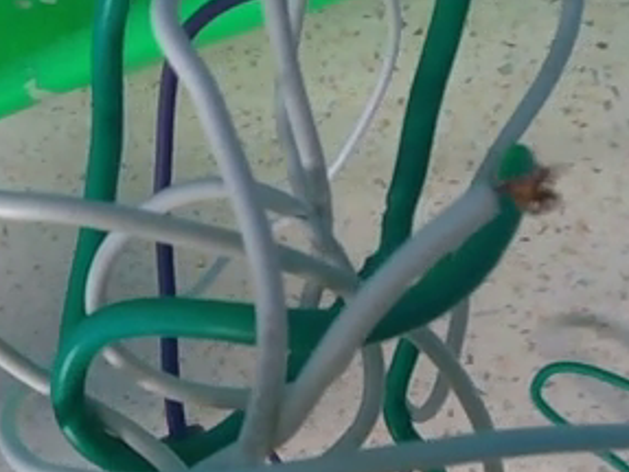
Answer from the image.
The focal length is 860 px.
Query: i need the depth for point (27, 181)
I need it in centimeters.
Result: Estimated at 39.1 cm.
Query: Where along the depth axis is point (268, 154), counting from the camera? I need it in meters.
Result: Somewhere near 0.312 m.
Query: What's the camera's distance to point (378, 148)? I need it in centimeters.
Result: The camera is 28.7 cm from point (378, 148).
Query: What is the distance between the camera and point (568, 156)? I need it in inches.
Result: About 10.0 in from the camera.
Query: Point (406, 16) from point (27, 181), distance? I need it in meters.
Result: That's roughly 0.202 m.
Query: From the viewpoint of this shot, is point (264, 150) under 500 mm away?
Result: Yes.
